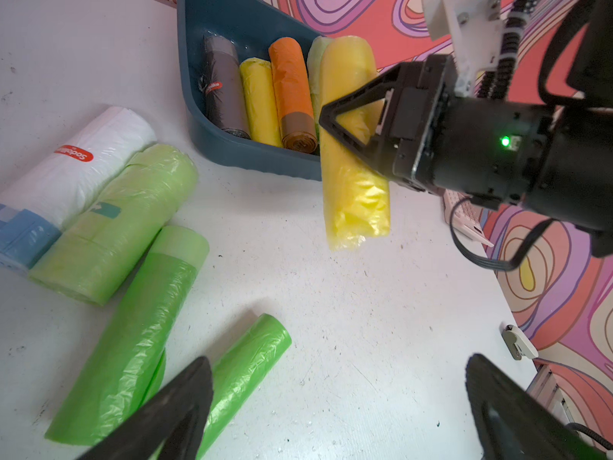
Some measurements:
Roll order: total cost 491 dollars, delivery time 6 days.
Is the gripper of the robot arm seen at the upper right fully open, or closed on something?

Closed on something

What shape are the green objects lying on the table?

Cylindrical, like rolls

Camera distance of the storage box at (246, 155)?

about 28.8 centimetres

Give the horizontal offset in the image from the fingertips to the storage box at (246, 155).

10.1 centimetres left

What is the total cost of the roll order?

491 dollars

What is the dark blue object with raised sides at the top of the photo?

A bin or storage box

